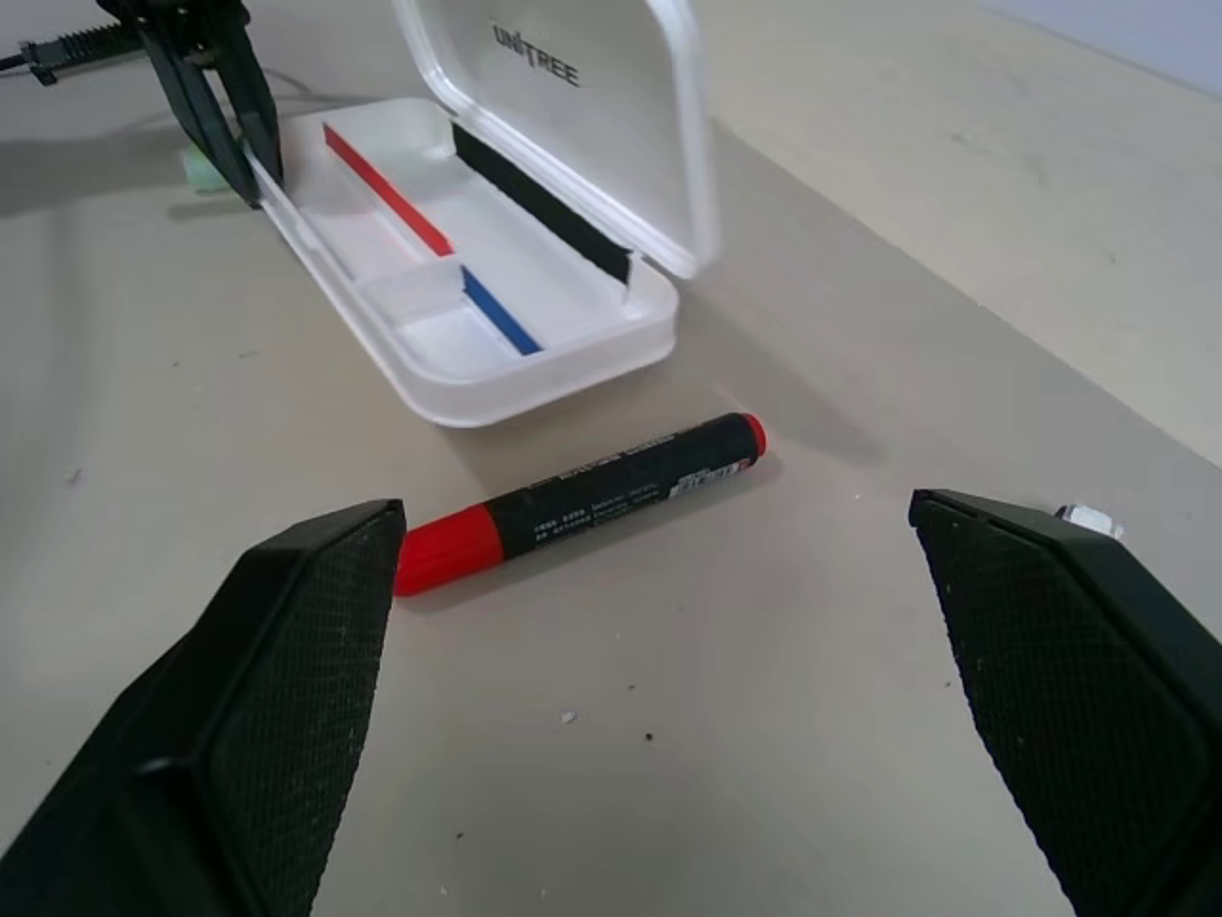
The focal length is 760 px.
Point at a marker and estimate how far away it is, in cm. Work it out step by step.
Position in the image: (583, 503)
Edges: (565, 473), (586, 530)
Span in the image = √((586 − 565)² + (530 − 473)²) = 61 px
Real span ≈ 1.7 cm
Distance from the camera = focal length × real span ÷ span in the image = 760 × 1.7 ÷ 61 = 21.2 cm
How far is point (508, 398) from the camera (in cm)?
23.5
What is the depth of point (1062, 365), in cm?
29.6
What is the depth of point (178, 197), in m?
0.33
